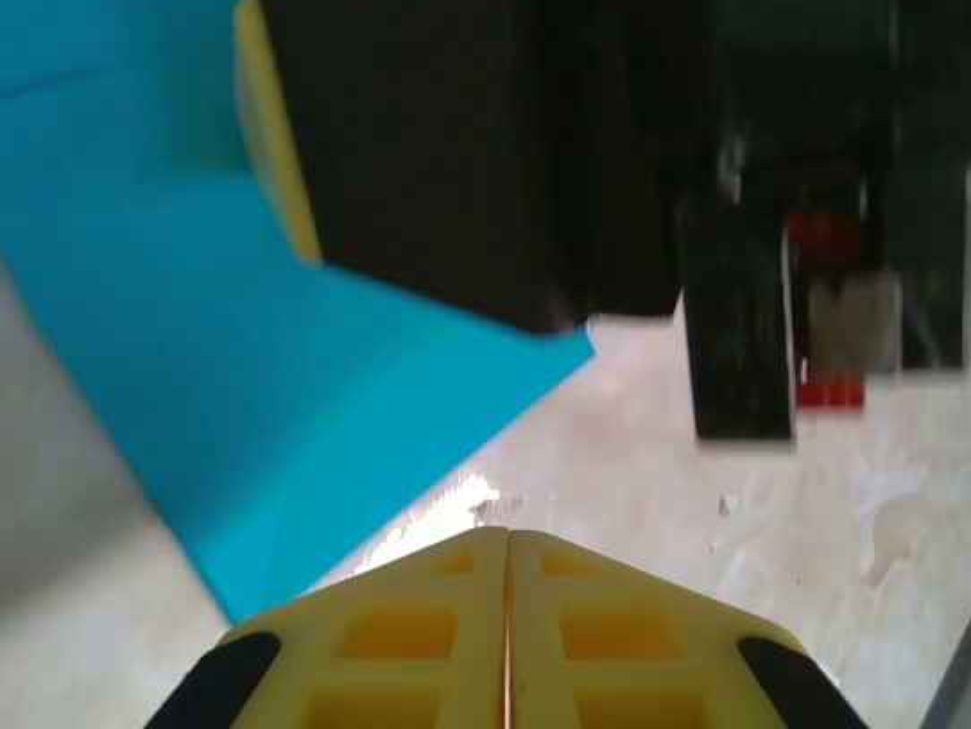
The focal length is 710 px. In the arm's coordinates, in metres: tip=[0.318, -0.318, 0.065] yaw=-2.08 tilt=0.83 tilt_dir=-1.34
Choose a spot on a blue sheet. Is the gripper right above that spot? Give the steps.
Blue sheet: at (283, 402)
Spot straight below the gripper: (342, 498)
Offset right in the picture ≈ -0.012 m
Offset up in the picture ≈ 0.018 m
Picture right, in the arm's axes = (cos(yaw), sin(yaw)) = (cos(-2.08), sin(-2.08)) = (-0.487, -0.873)
Picture up, in the arm's axes = (-sin(yaw), cos(yaw)) = (0.873, -0.487)
Move = offset right × picture right + offset up × picture up = -0.012 × (-0.487, -0.873) + 0.018 × (0.873, -0.487) = (0.022, 0.002) m
Goal = tip + move = (0.318, -0.318) + (0.022, 0.002) = (0.340, -0.316) m
Length of the move = √(0.022² + 0.002²) = 0.022 m
Lined up (within 0.02 m)? 0.022 ≥ 0.02, so no
